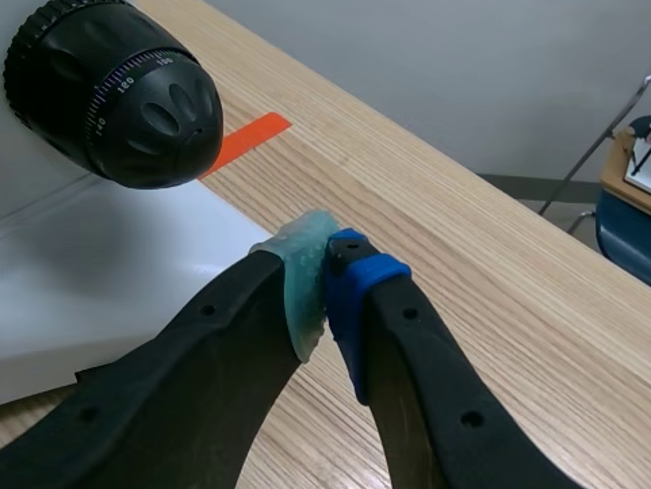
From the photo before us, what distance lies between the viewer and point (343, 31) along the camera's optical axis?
42.44 inches

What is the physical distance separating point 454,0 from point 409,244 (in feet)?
2.95

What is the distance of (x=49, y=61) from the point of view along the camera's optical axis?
16.2 centimetres

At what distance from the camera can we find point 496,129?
49.07 inches

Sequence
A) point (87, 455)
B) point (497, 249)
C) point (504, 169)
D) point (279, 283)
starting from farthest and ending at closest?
point (504, 169)
point (497, 249)
point (279, 283)
point (87, 455)

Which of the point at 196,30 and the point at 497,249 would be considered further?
the point at 196,30

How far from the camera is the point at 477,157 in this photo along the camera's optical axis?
131.3 cm

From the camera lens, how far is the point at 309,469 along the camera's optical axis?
0.24m

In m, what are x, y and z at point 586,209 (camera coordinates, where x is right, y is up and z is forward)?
(0.669, 0.090, 1.299)

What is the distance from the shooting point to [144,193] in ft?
0.80

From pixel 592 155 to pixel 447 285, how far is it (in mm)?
1038

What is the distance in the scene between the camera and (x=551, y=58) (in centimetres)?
109.5

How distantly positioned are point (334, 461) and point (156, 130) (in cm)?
16.4

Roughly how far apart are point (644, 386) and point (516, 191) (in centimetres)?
114.5

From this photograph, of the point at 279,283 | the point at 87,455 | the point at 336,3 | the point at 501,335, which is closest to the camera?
the point at 87,455

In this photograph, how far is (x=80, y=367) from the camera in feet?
0.74

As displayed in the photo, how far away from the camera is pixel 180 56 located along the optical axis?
0.567ft

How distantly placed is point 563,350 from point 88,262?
24.9 cm

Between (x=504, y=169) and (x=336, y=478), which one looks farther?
(x=504, y=169)

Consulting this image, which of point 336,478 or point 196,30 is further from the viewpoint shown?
point 196,30

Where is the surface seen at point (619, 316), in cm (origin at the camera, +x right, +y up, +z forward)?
(18.3, -4.5, 31.5)

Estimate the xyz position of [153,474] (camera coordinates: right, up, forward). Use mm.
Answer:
(-23, -30, 72)
